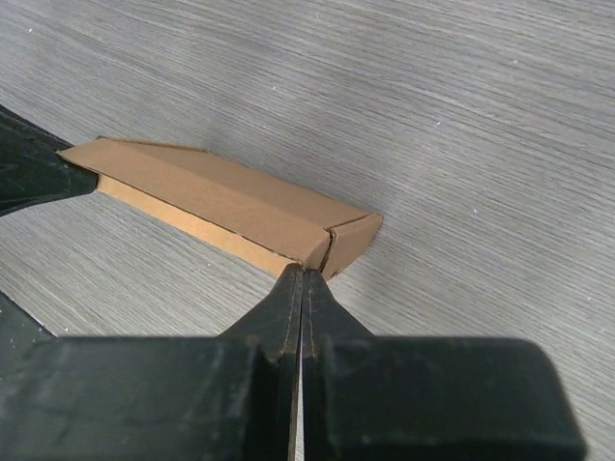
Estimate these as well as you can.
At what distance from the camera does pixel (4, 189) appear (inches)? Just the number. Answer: 6
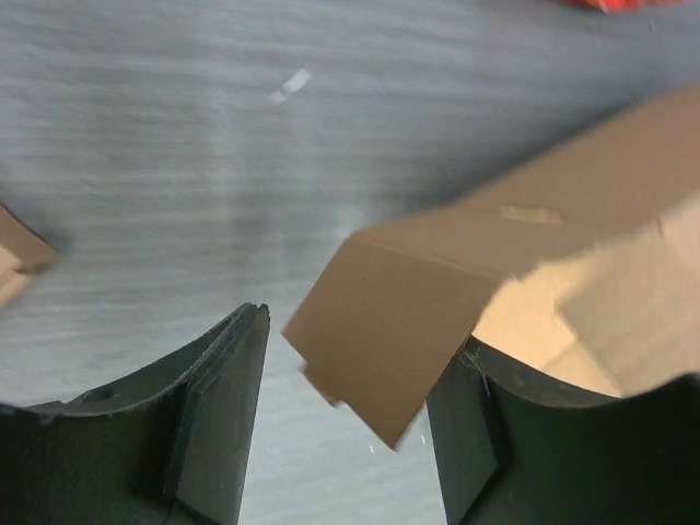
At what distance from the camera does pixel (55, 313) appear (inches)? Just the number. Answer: 7
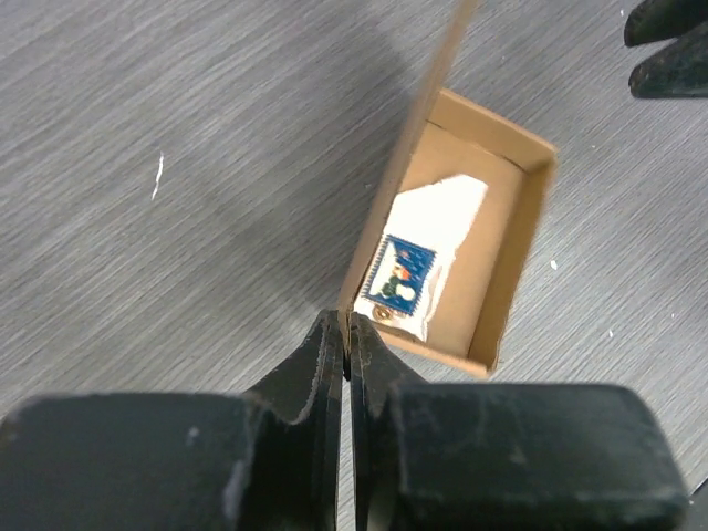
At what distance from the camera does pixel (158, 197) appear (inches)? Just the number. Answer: 9
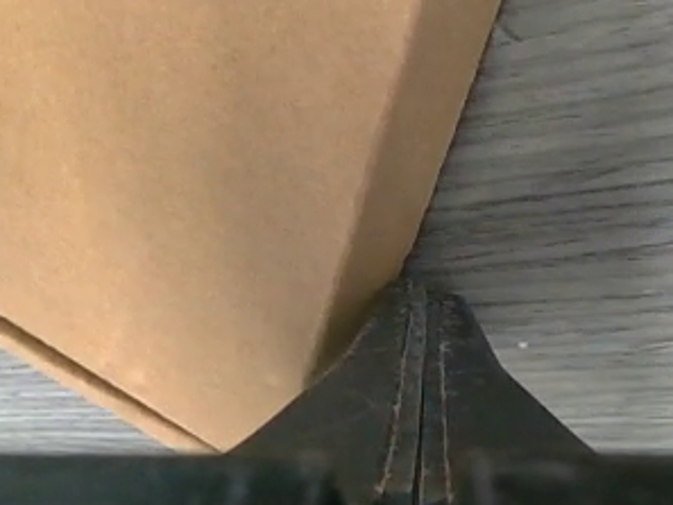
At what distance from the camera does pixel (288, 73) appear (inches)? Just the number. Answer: 5
